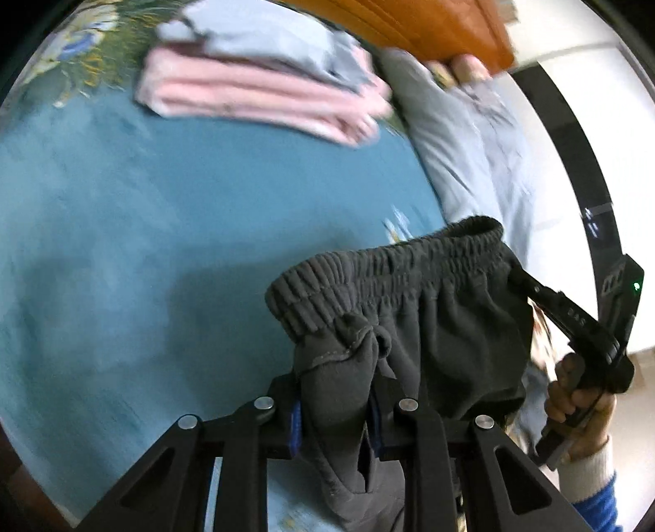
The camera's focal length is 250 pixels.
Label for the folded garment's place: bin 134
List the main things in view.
Dark grey garment, folded pink and pale grey-blue fabric, blue patterned cloth, black grippers, a hand
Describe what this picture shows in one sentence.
Black gripper jaws hold a dark grey garment with an elastic waistband over a blue floral-patterned cloth surface, with folded pink and pale grey-blue fabric nearby and a hand holding another black device at the right.
How far does the surface at [327, 197] sit from the surface at [439, 359] in centimeters? Just the number.
20.6
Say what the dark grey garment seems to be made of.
It seems to be made of soft woven or knit fabric.
How much distance separates the camera from the surface at [271, 188] in centimeters? Just the number.
23.4
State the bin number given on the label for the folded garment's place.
Bin 134
what is distance between the surface at [267, 257] and the ribbed elastic waistband seen at [411, 295]
(in centimeters) Just the number.
12.1
